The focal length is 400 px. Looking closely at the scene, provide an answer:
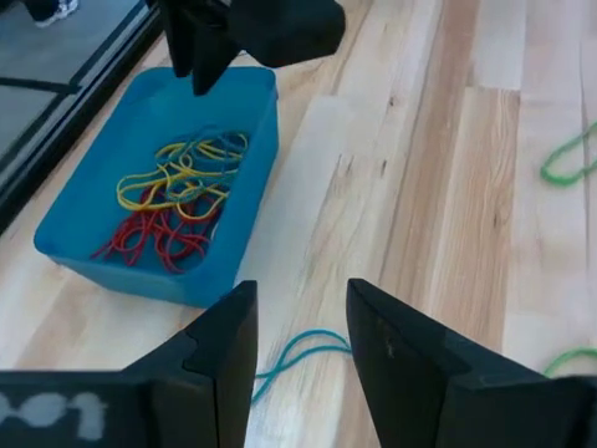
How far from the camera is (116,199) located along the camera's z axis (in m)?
0.317

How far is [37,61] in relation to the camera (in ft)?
7.126

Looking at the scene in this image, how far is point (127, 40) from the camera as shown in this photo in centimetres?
47.0

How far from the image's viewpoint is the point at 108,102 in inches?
17.00

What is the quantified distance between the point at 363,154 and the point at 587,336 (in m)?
0.193

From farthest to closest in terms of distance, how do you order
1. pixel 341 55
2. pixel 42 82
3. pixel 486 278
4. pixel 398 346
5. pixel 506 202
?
pixel 42 82, pixel 341 55, pixel 506 202, pixel 486 278, pixel 398 346

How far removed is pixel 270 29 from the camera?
0.194 m

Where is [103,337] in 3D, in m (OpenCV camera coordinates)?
(-0.139, 0.081, 0.276)

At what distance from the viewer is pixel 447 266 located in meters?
0.276

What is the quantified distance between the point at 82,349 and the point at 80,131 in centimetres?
24.1

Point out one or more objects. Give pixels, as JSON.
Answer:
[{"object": "teal band", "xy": [296, 355]}]

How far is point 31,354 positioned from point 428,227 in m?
0.300

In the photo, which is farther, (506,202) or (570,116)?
(570,116)

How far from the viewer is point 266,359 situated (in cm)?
25.5

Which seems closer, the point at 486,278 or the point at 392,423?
the point at 392,423

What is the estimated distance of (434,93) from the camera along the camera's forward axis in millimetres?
370

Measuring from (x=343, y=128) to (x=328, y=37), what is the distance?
5.58 inches

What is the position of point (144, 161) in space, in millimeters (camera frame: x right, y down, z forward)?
(-136, -55, 346)
